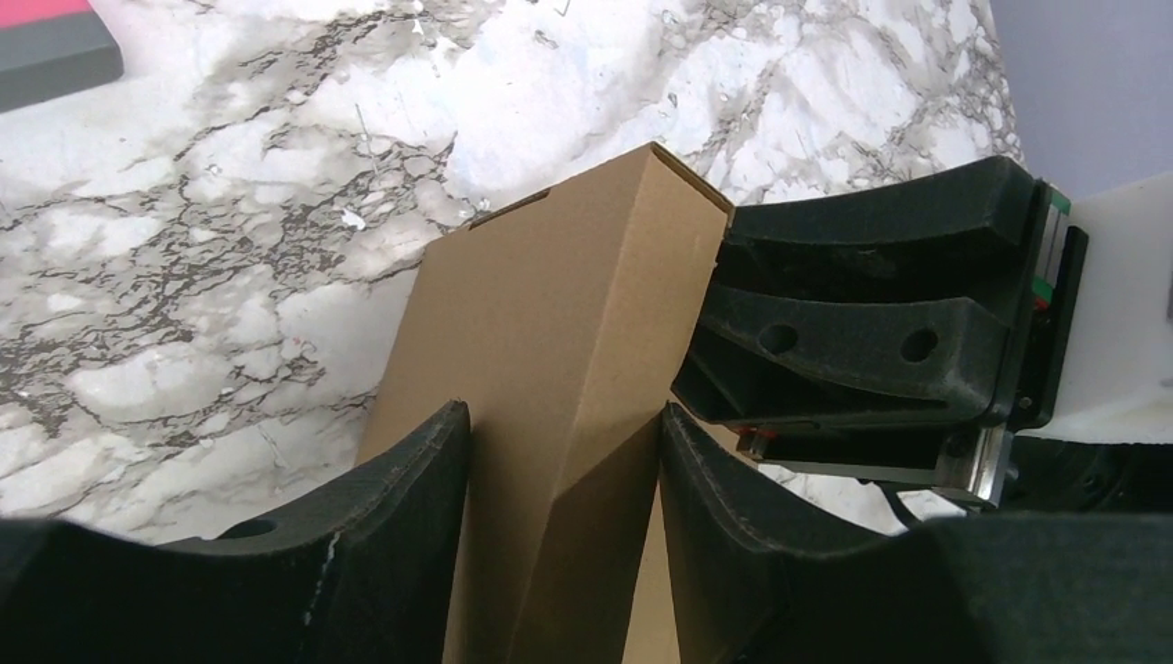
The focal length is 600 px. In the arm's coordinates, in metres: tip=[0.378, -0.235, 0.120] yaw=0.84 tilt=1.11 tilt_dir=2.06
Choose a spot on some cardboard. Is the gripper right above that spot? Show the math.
Cardboard: pixel (559, 291)
Where the gripper would land: (562, 414)
Gap right in the picture ≈ -0.007 m
Gap up in the picture ≈ 0.029 m
Picture right, in the arm's axes = (cos(yaw), sin(yaw)) = (cos(0.84), sin(0.84)) = (0.667, 0.745)
Picture up, in the arm's axes = (-sin(yaw), cos(yaw)) = (-0.745, 0.667)
Move = gap right × picture right + gap up × picture up = -0.007 × (0.667, 0.745) + 0.029 × (-0.745, 0.667) = (-0.026, 0.014) m
Goal = tip + move = (0.378, -0.235) + (-0.026, 0.014) = (0.352, -0.221) m
Length of the move = √((-0.026)² + 0.014²) = 0.030 m
Lined up (within 0.02 m)? 0.030 ≥ 0.02, so no
